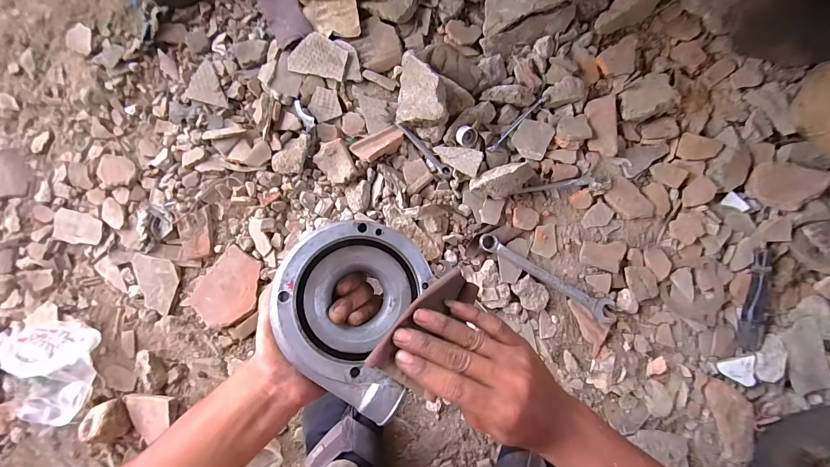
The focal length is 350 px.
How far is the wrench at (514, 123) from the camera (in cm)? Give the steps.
Opposite edges: (487, 151), (548, 95)
Actual size across the line of sight ≈ 12.1 cm
Size in pixels = √((548 − 487)² + (151 − 95)²) = 83 px
Distance = focal length × actual size ÷ size in pixels = 350 × 12.1 ÷ 83 = 51.0 cm
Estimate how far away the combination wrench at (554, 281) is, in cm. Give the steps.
Opposite edges: (481, 235), (614, 319)
Actual size across the line of sight ≈ 22.1 cm
Size in pixels = √((614 − 481)² + (319 − 235)²) = 157 px
Distance = focal length × actual size ÷ size in pixels = 350 × 22.1 ÷ 157 = 49.3 cm
